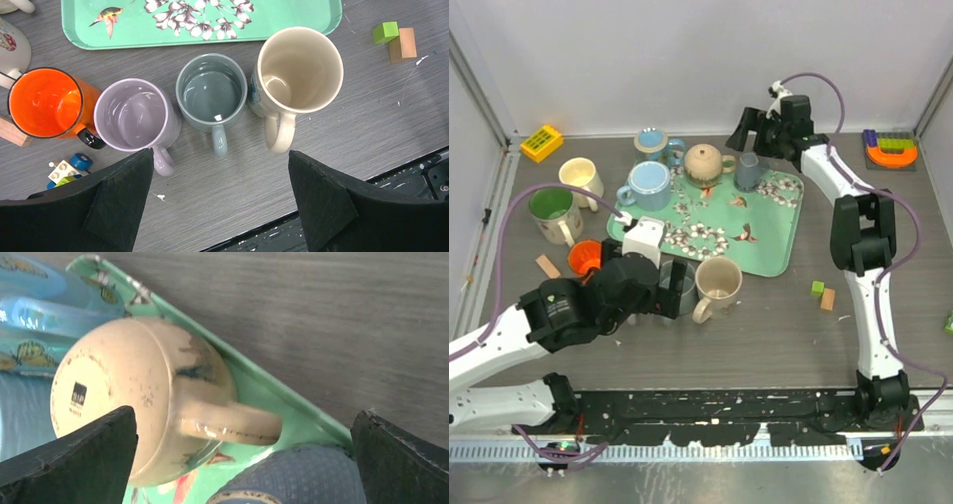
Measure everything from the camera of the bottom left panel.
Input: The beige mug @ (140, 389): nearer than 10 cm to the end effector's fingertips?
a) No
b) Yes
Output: b) Yes
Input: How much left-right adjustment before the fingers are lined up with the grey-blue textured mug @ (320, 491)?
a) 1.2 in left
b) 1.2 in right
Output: b) 1.2 in right
